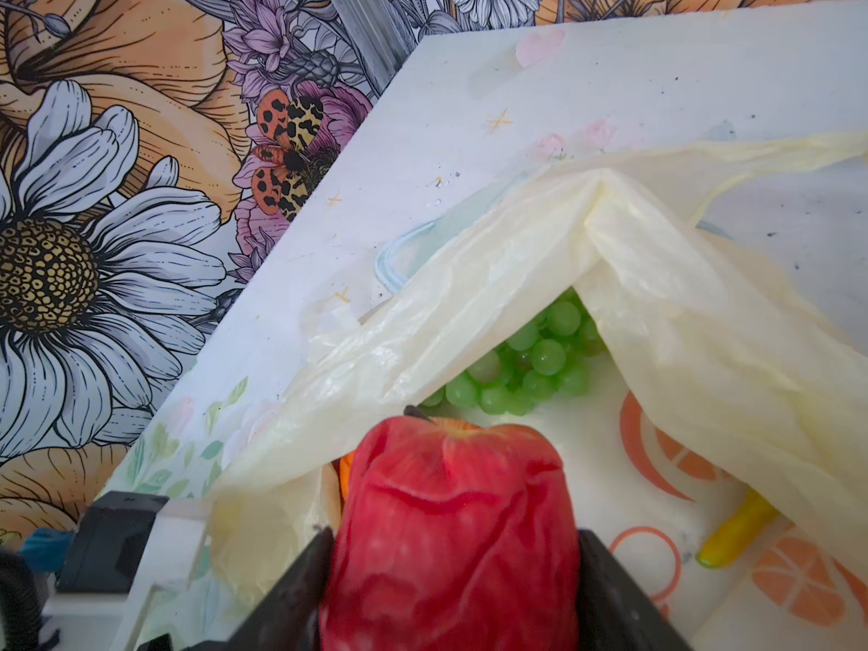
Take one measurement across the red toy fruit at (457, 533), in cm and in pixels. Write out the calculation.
True span: about 5.4 cm
Opposite edges: (338, 533), (576, 533)
Span in the image = 576 - 338 = 238 px
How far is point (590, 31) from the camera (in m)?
0.347
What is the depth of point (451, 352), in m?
0.139
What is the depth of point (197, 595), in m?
0.288
